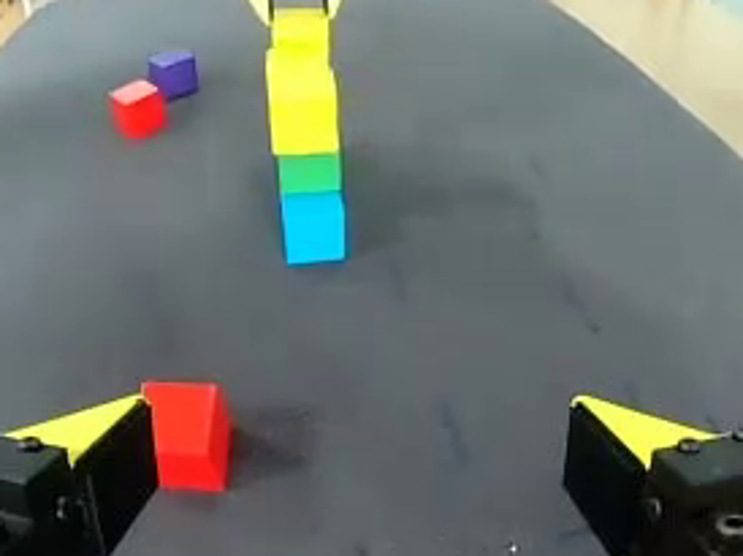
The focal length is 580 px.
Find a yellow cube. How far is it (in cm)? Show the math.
Position in the image: (299, 82)
Opposite edges: (271, 103), (338, 99)
Apparent span = √((338 - 271)² + (103 - 99)²) = 67 px
Physical span ≈ 3.0 cm
Depth = focal length × physical span / apparent span = 580 × 3.0 / 67 = 26.0 cm
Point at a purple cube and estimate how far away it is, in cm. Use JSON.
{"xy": [174, 74], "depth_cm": 42.6}
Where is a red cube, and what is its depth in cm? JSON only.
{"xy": [191, 421], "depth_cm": 18.1}
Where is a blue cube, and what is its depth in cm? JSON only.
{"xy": [313, 212], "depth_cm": 27.8}
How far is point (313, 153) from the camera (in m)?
0.262
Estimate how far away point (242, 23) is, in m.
0.581
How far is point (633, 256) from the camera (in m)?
0.299
